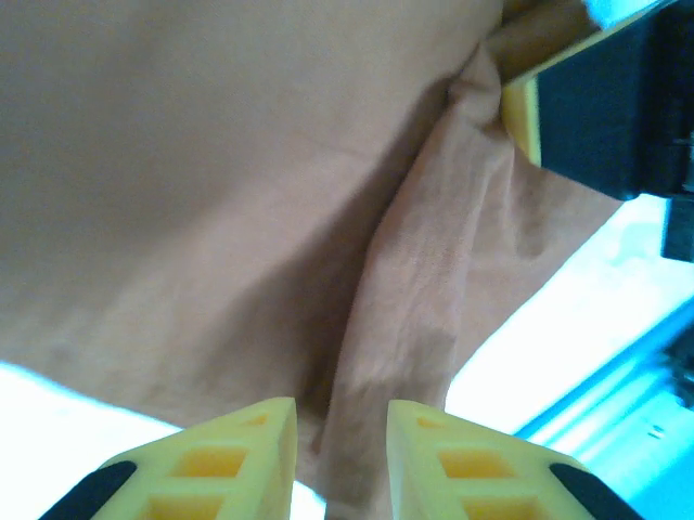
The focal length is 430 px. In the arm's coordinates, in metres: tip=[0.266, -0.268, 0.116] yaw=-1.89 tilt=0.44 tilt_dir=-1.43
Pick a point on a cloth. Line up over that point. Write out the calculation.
Cloth: pixel (230, 237)
Spot straight below the gripper: (253, 287)
Error right in the picture ~ -0.008 m
Error up in the picture ~ 0.022 m
Picture right, in the arm's axes = (cos(yaw), sin(yaw)) = (cos(-1.89), sin(-1.89)) = (-0.314, -0.949)
Picture up, in the arm's axes = (-sin(yaw), cos(yaw)) = (0.949, -0.314)
Move = error right * picture right + error up * picture up = -0.008 * (-0.314, -0.949) + 0.022 * (0.949, -0.314) = (0.023, 0.001) m
Target = tip + move = (0.266, -0.268) + (0.023, 0.001) = (0.289, -0.267) m
Length of the move = sqrt(0.023**2 + 0.001**2) = 0.023 m
Lined up before moving (within 0.02 m)? 0.023 >= 0.02, so no
